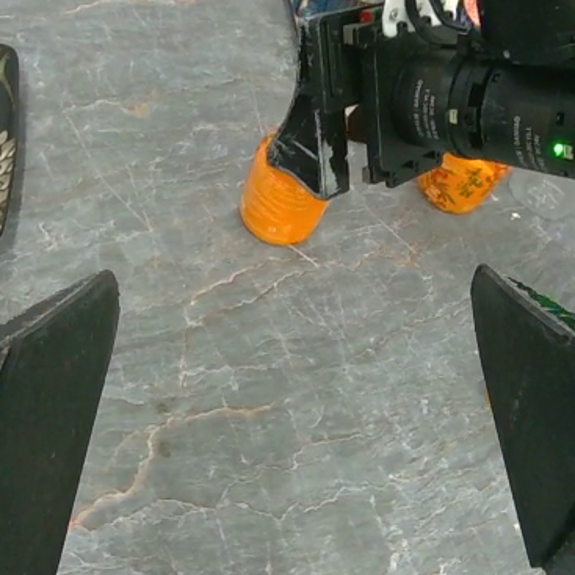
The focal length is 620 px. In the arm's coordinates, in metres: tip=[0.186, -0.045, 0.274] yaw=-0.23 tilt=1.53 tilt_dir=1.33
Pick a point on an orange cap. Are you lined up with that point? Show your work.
Orange cap: at (281, 213)
Going straight down, the gripper lands at: (172, 508)
Gap right in the image ≈ 0.050 m
Gap up in the image ≈ 0.189 m
Image right, in the arm's axes = (cos(yaw), sin(yaw)) = (cos(-0.23), sin(-0.23)) = (0.974, -0.228)
Image up, in the arm's axes = (-sin(yaw), cos(yaw)) = (0.228, 0.974)
Move = gap right × image right + gap up × image up = 0.050 × (0.974, -0.228) + 0.189 × (0.228, 0.974) = (0.092, 0.173) m
New position = tip + move = (0.186, -0.045) + (0.092, 0.173) = (0.278, 0.128) m
Distance to move = √(0.092² + 0.173²) = 0.196 m
Lined up (within 0.02 m)? 0.196 ≥ 0.02, so no
